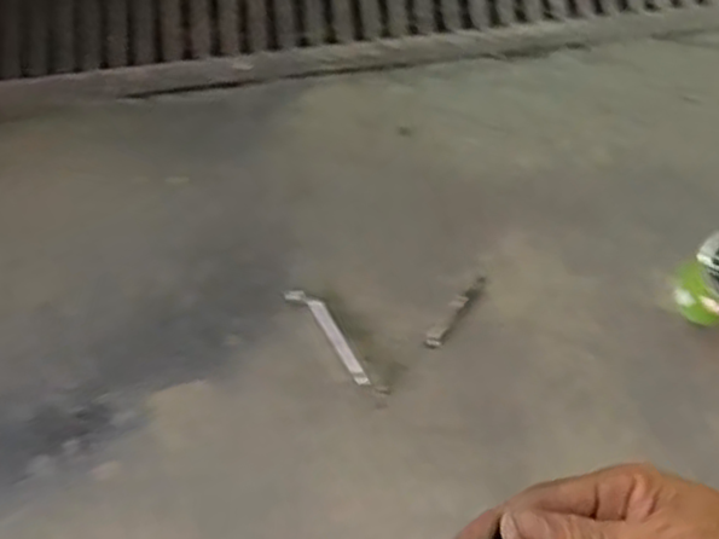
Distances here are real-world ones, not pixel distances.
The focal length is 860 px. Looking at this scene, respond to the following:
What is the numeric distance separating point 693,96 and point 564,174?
0.864 ft

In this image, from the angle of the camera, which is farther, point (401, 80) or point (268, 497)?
point (401, 80)

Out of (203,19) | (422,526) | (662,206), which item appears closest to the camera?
(422,526)

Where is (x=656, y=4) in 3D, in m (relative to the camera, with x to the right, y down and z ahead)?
(0.548, -0.489, 1.561)

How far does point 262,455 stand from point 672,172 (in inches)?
31.33

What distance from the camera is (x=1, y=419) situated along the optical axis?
1295 millimetres

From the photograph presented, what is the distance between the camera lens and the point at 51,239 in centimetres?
136.8

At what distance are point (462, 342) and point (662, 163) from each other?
0.460 metres

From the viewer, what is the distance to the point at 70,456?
127.5 cm

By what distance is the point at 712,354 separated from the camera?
1.285m

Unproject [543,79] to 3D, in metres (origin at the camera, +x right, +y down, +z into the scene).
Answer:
(0.314, -0.326, 1.458)

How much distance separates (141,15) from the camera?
1602 millimetres

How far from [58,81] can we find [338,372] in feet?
2.299

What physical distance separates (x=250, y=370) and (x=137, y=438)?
189 millimetres

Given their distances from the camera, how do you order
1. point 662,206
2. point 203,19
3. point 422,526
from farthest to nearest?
point 203,19 > point 662,206 > point 422,526

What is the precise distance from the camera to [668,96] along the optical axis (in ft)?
4.671

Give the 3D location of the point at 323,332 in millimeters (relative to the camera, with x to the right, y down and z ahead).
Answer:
(-54, 96, 1303)

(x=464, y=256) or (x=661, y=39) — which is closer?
(x=464, y=256)

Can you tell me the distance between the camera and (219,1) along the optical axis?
160.3 centimetres

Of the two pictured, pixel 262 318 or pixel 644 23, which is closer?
pixel 262 318

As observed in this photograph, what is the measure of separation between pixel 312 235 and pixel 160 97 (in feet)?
1.222

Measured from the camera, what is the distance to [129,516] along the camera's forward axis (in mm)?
1243

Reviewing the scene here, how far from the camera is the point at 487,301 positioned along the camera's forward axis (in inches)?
51.78
